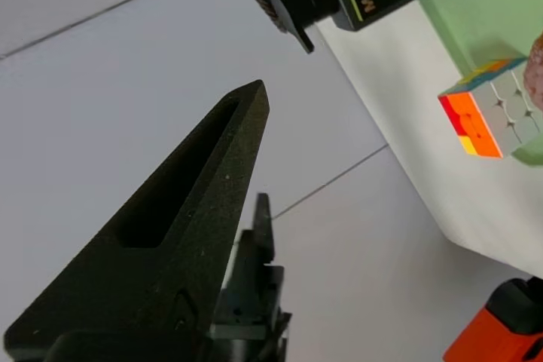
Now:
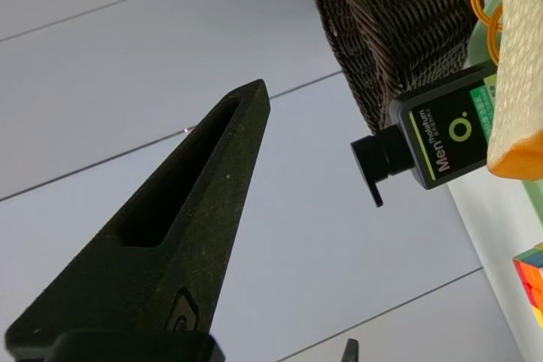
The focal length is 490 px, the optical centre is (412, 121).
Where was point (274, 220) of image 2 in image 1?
[164, 129]
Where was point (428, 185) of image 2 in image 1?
[355, 26]
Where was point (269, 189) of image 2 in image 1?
[151, 98]
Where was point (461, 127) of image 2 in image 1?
out of view
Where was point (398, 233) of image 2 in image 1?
[300, 124]
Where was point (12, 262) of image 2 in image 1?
out of view
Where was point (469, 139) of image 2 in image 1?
out of view
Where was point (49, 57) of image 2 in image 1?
out of view
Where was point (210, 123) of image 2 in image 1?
on the gripper
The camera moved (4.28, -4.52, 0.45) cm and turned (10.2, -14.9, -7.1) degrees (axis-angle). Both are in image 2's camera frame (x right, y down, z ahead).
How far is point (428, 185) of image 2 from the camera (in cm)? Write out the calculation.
Same point in image 1: (355, 26)
Lens distortion: small
With the camera's turn undone = (355, 26) rotated by (-10.2, 14.9, 7.1) degrees = (490, 116)
Parallax in y = 116 - 185 = -69 px
Pixels from centre = 116 - 121 = -5 px
Depth = (focal length * move down - pixels from centre * move ahead) / parallax = (490 * (-4.52) - (-5) * 0.45) / (-69) = (-2214.8 - (-2.25)) / (-69) = -2212.55 / (-69) = 32.1 cm
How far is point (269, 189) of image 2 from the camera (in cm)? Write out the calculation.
Same point in image 1: (151, 98)
Lens distortion: small
With the camera's turn undone = (151, 98) rotated by (-10.2, 14.9, 7.1) degrees = (296, 162)
Parallax in x = 296 - 269 = 27 px
Pixels from centre = 296 - 412 = -116 px
Depth = (focal length * move right - pixels from centre * move ahead) / parallax = (490 * 4.28 - (-116) * 0.45) / 27 = (2097.2 - (-52.2)) / 27 = 2149.4 / 27 = 79.6 cm
